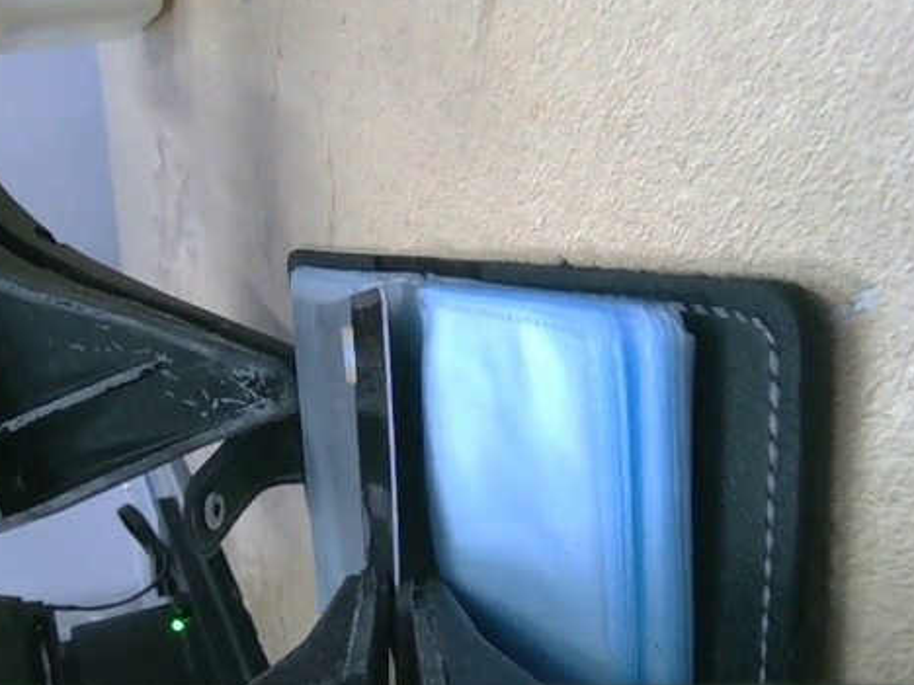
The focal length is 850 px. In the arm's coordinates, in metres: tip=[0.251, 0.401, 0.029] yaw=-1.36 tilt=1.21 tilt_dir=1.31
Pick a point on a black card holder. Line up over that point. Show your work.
Black card holder: at (756, 321)
Where the gripper would land: (405, 558)
Gap right in the image ≈ 0.059 m
Gap up in the image ≈ 0.057 m
Image right, in the arm's axes = (cos(yaw), sin(yaw)) = (cos(-1.36), sin(-1.36)) = (0.209, -0.978)
Image up, in the arm's axes = (-sin(yaw), cos(yaw)) = (0.978, 0.209)
Move = gap right × image right + gap up × image up = 0.059 × (0.209, -0.978) + 0.057 × (0.978, 0.209) = (0.068, -0.046) m
New position = tip + move = (0.251, 0.401) + (0.068, -0.046) = (0.319, 0.355) m
Length of the move = √(0.068² + (-0.046)²) = 0.082 m
Already lined up (within 0.02 m)? 0.082 ≥ 0.02, so no
